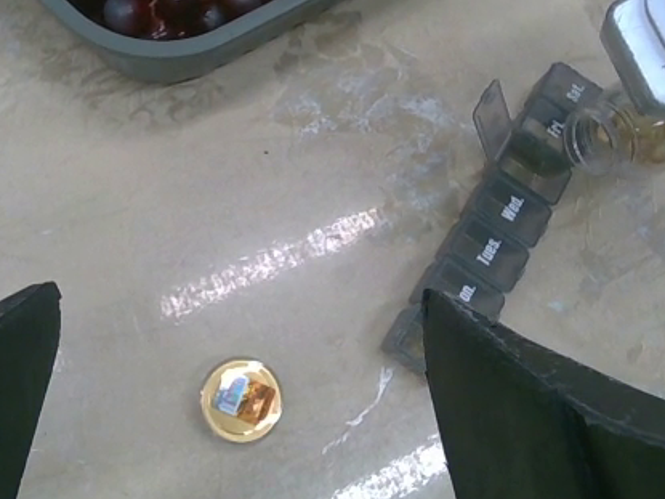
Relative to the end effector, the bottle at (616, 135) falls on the right.
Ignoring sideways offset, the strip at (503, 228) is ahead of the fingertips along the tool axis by 121mm.
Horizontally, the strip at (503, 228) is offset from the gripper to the right.
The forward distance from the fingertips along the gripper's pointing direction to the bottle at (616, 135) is 134mm.
